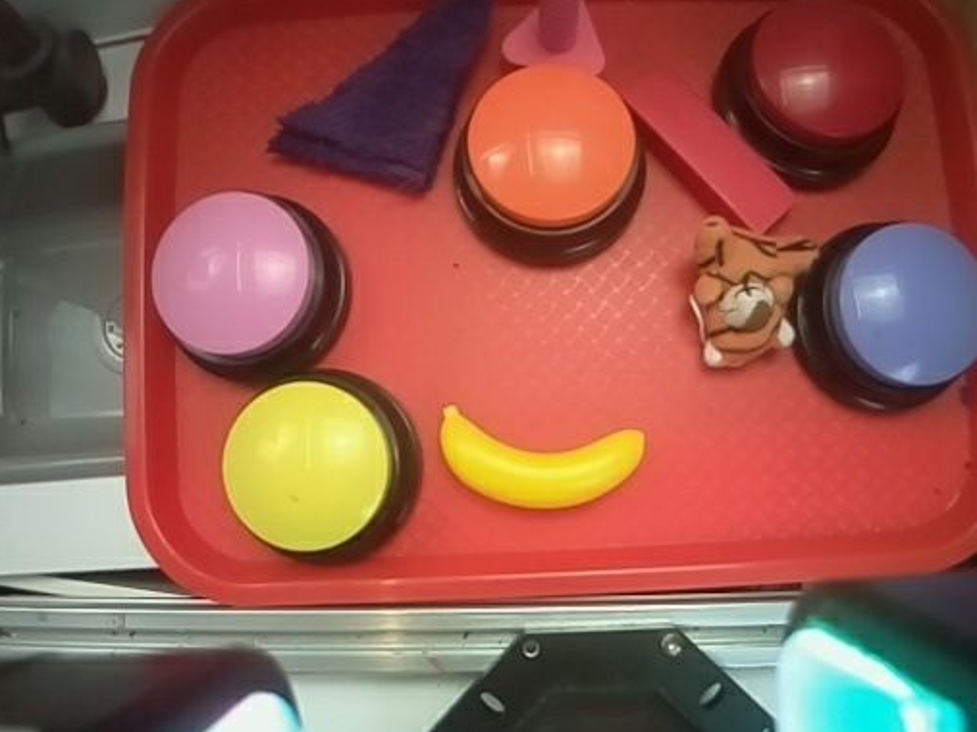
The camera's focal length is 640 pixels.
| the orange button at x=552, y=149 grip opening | 71mm |
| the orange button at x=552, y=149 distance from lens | 257mm |
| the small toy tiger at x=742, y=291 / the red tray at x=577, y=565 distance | 136mm |
